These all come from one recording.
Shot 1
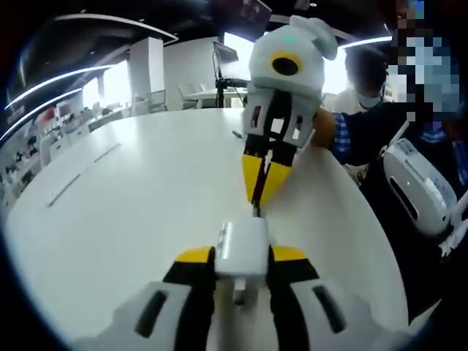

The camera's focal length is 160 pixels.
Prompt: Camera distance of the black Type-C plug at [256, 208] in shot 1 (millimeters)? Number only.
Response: 156

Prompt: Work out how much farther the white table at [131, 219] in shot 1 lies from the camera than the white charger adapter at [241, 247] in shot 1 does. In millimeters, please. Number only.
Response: 56

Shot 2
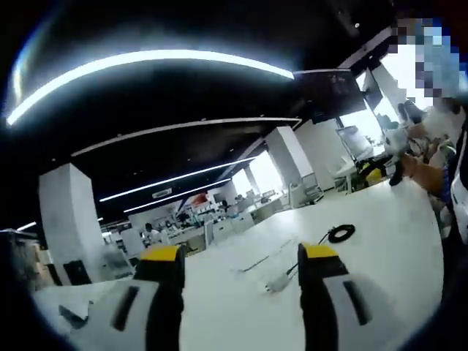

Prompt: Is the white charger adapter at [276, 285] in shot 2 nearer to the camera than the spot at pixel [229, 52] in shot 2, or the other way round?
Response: white charger adapter at [276, 285] in shot 2

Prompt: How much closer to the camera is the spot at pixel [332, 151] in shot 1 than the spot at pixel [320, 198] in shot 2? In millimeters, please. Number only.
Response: 3351

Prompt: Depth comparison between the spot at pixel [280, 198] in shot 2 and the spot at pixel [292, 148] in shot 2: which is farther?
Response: spot at pixel [292, 148] in shot 2

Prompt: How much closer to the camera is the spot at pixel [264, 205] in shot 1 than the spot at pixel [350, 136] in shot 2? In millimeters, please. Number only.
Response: 640

